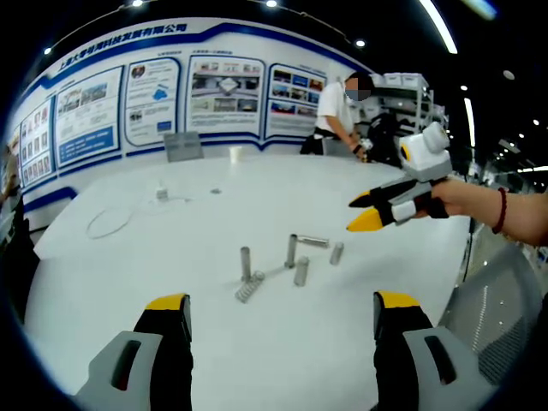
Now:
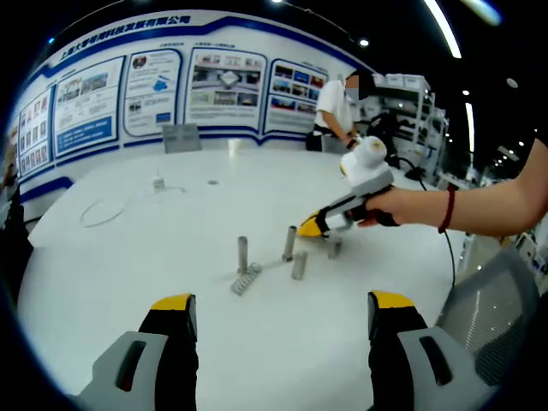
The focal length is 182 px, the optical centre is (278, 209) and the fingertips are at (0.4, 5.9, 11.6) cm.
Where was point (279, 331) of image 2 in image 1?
[282, 336]
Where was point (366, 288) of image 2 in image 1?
[371, 290]
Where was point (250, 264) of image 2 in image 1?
[253, 272]
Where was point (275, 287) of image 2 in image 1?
[278, 293]
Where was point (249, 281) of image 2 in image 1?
[252, 289]
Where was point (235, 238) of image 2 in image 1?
[237, 248]
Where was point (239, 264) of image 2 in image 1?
[242, 272]
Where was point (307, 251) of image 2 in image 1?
[309, 257]
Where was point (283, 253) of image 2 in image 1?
[286, 261]
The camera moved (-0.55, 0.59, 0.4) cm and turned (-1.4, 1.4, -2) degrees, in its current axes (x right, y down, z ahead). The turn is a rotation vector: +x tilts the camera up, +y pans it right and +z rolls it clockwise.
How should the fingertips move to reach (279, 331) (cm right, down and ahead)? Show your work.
Same point in image 1: (282, 336)
Lens distortion: too large to triangulate
Depth ≈ 16.6 cm
Right of the camera ≈ 0.1 cm
Down from the camera ≈ 13.3 cm
From the fingertips = (right, down, depth) − fingertips = (0.1, 13.3, 16.6) − (0.4, 5.9, 11.6) = (-0.3, 7.4, 5.0) cm
Is that point where the fingertips would close? no
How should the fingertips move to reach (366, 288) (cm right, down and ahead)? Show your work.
Same point in image 1: (371, 290)
Lens distortion: too large to triangulate
Depth ≈ 22.9 cm
Right of the camera ≈ 13.1 cm
Down from the camera ≈ 11.7 cm
From the fingertips = (right, down, depth) − fingertips = (13.1, 11.7, 22.9) − (0.4, 5.9, 11.6) = (12.7, 5.8, 11.3) cm
Is that point where the fingertips would close? no
